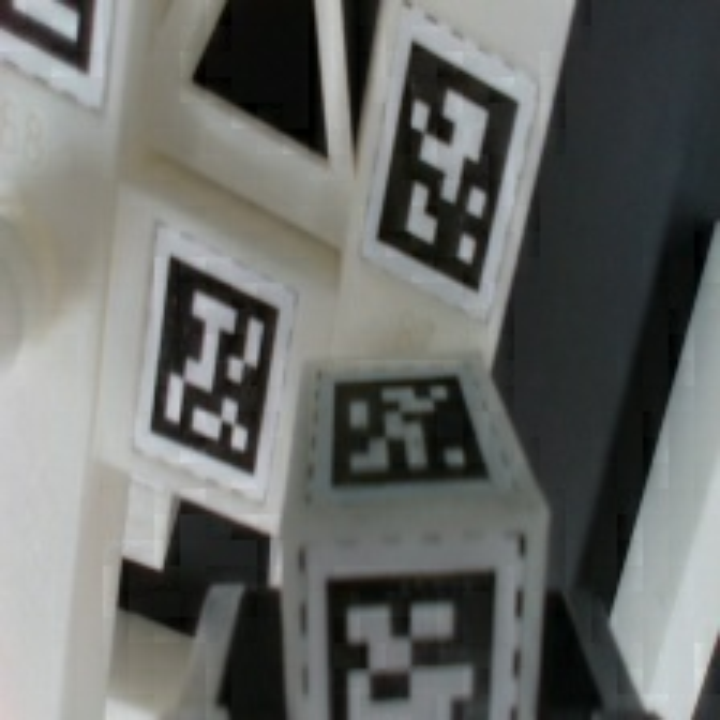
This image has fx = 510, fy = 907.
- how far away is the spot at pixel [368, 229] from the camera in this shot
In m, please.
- About 0.115 meters
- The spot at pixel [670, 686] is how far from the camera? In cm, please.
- About 19.5 centimeters
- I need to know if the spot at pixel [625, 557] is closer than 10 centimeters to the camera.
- No
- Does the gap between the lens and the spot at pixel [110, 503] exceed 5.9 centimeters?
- Yes
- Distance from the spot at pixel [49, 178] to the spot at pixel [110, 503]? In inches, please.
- About 1.8 inches
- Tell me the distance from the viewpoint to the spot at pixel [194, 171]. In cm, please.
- About 12.2 centimeters
